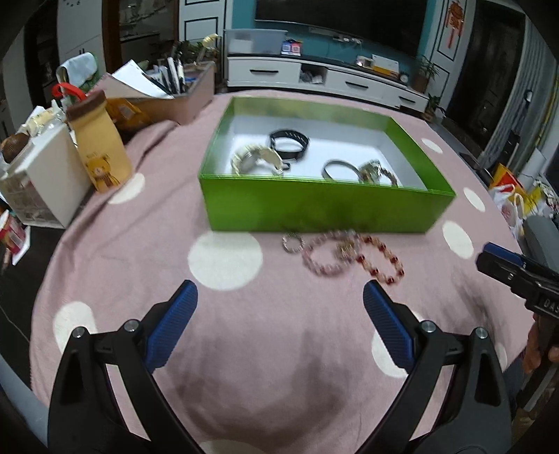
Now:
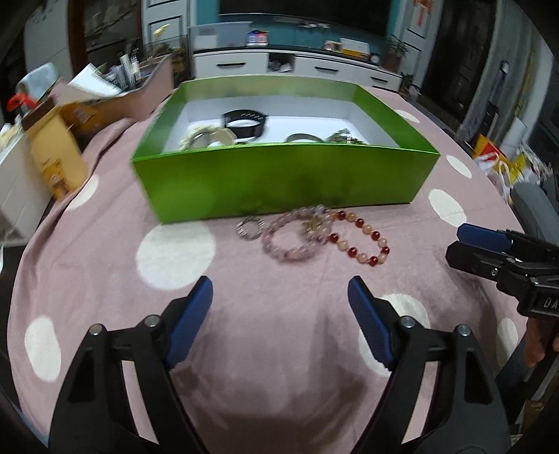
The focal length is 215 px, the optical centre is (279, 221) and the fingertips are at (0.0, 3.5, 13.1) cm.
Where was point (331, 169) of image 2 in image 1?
[366, 203]
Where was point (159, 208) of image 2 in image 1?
[213, 217]
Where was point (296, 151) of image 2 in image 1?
[336, 187]
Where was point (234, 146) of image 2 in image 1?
[284, 175]
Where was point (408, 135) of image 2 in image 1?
[430, 171]
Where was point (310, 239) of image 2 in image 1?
[342, 258]
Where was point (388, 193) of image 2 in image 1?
[408, 224]
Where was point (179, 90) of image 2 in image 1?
[229, 106]
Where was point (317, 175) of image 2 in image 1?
[351, 205]
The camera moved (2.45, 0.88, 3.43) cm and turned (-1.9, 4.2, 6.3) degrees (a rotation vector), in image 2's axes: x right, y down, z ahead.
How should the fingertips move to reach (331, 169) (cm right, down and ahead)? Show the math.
Same point in image 1: (366, 203)
Lens distortion: small
Corrected for the turn = (366, 203) rotated by (1.9, -4.2, -6.3) degrees = (346, 188)
Disparity in y = 188 − 169 = 19 px
Pixels from centre = 188 − 221 = -33 px
Depth = (focal length × move down − pixels from centre × move ahead) ÷ disparity = (215 × 0.88 − (-33) × 3.43) ÷ 19 = (189.2 − (-113.19)) ÷ 19 = 302.39 ÷ 19 = 15.9 cm
Right of the camera ≈ 4.0 cm
Down from the camera ≈ -4.0 cm
Offset = (right, down, depth) − fingertips = (4.0, -4.0, 15.9) − (0.0, 3.5, 13.1) = (4.0, -7.5, 2.8) cm
Between the fingers? no
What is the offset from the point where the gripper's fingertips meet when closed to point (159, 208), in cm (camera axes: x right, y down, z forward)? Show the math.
Same point in image 1: (213, 217)
Lens distortion: too large to triangulate
Depth by eye ≈ 16.1 cm
Right of the camera ≈ -10.1 cm
Down from the camera ≈ -1.1 cm
Offset = (right, down, depth) − fingertips = (-10.1, -1.1, 16.1) − (0.0, 3.5, 13.1) = (-10.1, -4.6, 3.0) cm
Between the fingers? no
